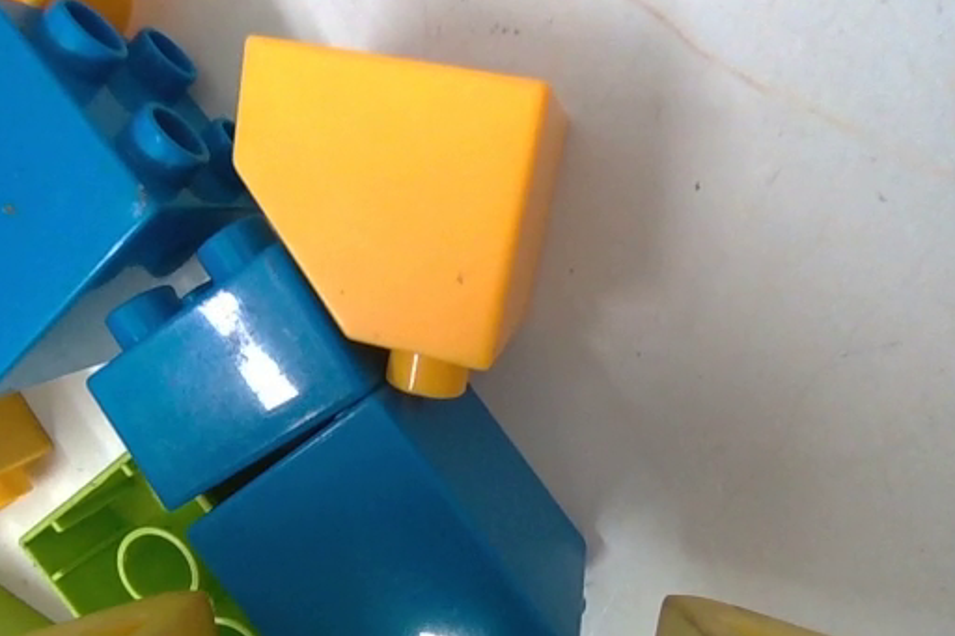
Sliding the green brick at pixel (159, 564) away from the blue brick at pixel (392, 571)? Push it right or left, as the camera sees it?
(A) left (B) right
A
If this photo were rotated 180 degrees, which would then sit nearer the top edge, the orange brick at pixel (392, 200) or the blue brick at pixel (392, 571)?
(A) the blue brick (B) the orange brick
A
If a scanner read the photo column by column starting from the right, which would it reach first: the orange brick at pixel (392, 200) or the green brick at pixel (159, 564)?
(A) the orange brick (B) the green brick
A
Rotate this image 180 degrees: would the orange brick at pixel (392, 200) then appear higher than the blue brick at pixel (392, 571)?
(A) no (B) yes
A
